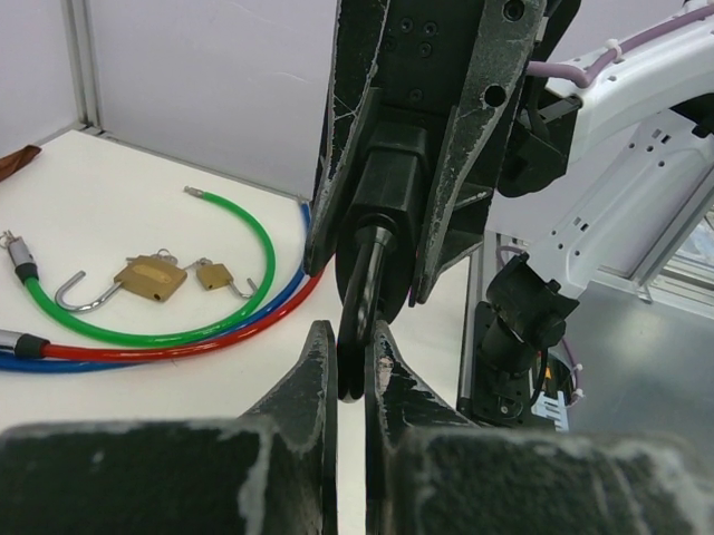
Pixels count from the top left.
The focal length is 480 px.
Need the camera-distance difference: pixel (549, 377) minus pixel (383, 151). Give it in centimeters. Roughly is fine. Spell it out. forty-four centimetres
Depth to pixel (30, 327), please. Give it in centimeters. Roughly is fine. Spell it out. fifty centimetres
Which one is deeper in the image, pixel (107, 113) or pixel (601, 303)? pixel (107, 113)
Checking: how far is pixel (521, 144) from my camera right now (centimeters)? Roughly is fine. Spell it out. thirty centimetres
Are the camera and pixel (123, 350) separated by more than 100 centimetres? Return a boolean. false
